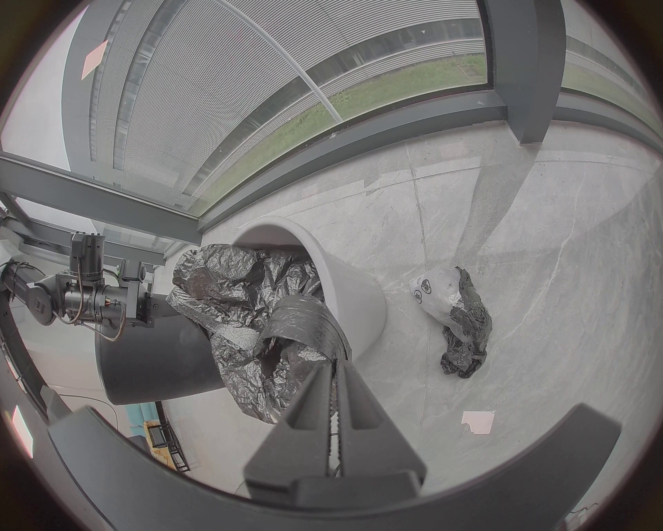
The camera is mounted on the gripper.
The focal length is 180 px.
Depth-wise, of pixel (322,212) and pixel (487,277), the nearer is pixel (487,277).
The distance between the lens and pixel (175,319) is 373 millimetres.
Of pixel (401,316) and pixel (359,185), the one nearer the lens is pixel (401,316).
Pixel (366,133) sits 377 millimetres from the camera.
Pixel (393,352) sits 316 millimetres from the camera.
